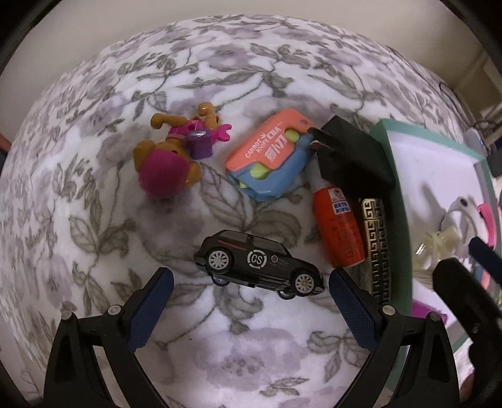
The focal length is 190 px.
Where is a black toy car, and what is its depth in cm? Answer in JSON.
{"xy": [234, 257], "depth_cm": 9.2}
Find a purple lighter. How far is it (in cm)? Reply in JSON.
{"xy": [199, 141], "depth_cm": 11.5}
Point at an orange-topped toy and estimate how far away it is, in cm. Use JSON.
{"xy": [264, 166], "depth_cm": 11.5}
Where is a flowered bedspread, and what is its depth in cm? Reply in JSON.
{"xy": [96, 204], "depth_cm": 12.8}
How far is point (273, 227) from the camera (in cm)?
12.4
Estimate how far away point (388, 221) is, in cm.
10.9
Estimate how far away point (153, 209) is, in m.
0.13
